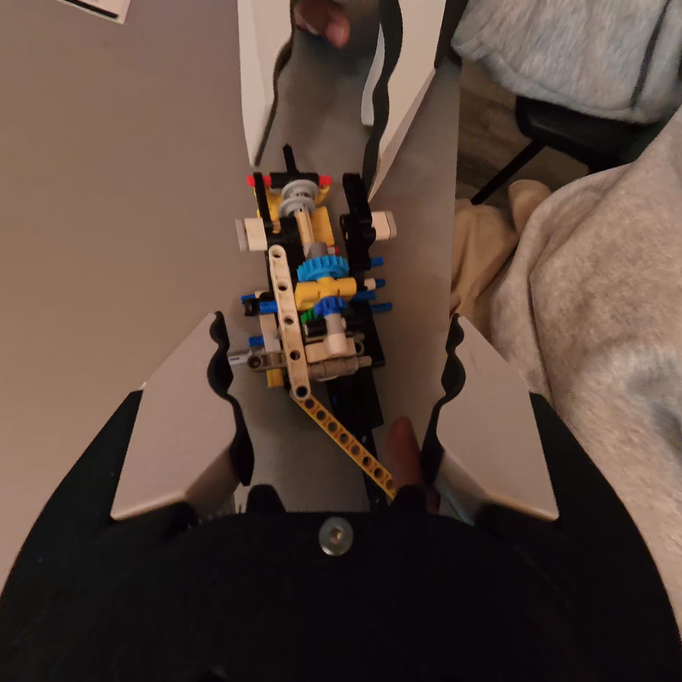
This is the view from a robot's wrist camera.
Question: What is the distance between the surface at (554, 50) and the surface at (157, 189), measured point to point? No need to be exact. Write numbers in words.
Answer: Thirty centimetres.

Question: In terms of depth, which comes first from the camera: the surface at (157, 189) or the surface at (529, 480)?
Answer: The surface at (529, 480).

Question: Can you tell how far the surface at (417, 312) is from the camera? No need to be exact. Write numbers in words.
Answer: Nineteen centimetres.

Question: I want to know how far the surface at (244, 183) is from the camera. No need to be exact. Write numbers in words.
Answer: Eighteen centimetres.

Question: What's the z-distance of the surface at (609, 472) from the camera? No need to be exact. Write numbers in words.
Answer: Fourteen centimetres.

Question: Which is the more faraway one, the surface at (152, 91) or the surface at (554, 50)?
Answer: The surface at (554, 50).

